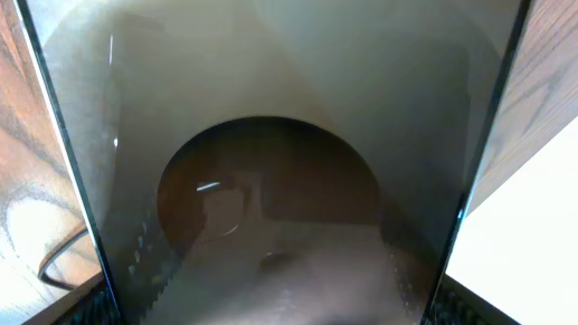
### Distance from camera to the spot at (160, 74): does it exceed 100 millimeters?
No.

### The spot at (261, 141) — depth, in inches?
The camera is separated from the spot at (261, 141) by 2.7 inches.

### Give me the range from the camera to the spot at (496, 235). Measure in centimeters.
The spot at (496, 235) appears at a camera distance of 56.9 centimeters.

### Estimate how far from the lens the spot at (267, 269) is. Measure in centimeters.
The spot at (267, 269) is at a depth of 8.6 centimeters.

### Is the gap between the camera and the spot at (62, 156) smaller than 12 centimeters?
No.

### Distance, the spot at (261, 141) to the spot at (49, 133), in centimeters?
The spot at (261, 141) and the spot at (49, 133) sit about 22.7 centimeters from each other.

